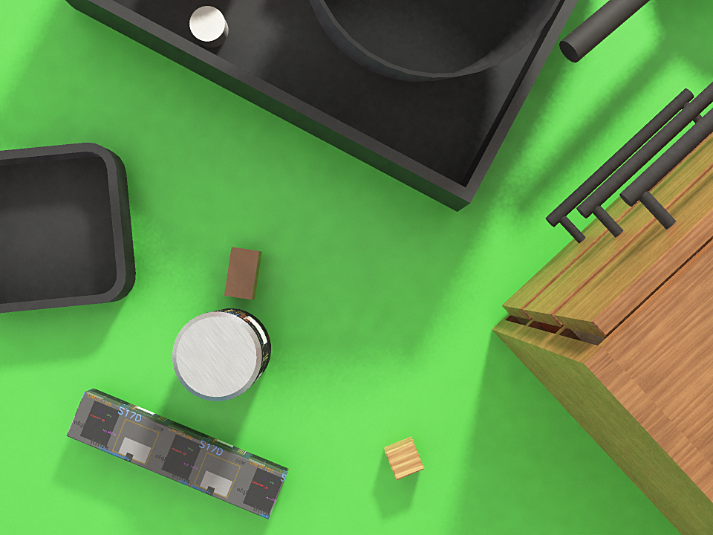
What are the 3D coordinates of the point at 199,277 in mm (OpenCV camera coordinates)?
(-144, 9, 1037)

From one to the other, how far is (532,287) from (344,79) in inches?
10.29

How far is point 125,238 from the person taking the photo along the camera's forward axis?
1.007m

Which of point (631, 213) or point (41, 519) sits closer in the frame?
point (631, 213)

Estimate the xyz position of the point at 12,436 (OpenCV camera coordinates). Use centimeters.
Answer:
(-31.6, 15.5, 103.6)

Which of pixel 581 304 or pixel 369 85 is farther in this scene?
pixel 369 85

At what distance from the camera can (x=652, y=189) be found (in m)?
0.904

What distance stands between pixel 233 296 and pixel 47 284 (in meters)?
0.175

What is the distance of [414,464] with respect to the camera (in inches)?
39.48

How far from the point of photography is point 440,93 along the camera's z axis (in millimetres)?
1036

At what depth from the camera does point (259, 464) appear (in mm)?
1000

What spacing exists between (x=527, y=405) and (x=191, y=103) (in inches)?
16.35

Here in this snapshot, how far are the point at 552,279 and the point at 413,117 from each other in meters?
0.223

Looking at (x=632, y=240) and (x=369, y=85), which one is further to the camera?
(x=369, y=85)

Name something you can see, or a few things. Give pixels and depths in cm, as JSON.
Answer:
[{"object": "box", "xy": [177, 452], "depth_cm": 99.9}, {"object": "cap", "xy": [209, 27], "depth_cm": 100.8}]

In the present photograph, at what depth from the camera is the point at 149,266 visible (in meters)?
1.037

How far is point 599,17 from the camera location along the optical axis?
922 mm

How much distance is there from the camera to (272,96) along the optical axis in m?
0.919
